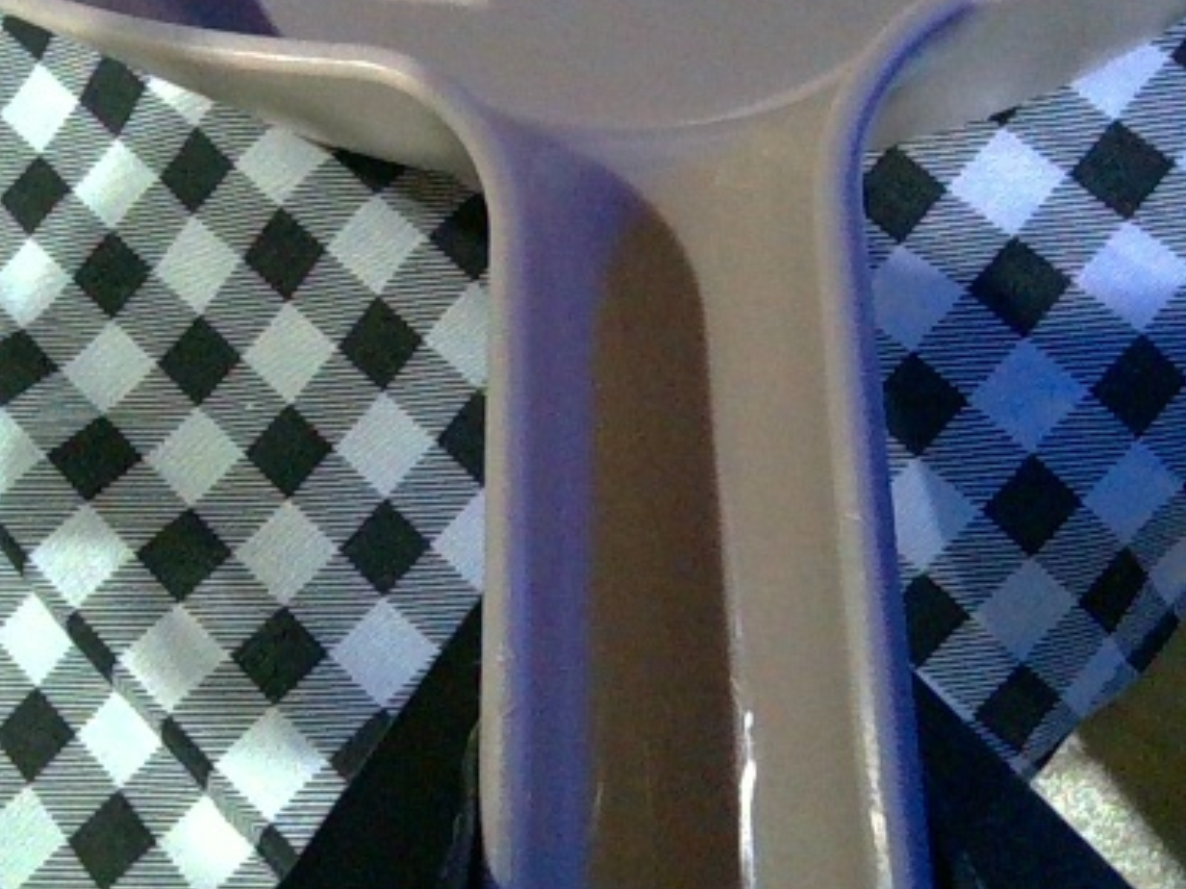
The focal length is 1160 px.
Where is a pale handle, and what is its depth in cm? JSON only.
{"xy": [705, 850], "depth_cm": 8.3}
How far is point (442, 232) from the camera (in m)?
0.167
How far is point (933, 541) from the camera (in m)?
0.150
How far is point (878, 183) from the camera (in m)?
0.158
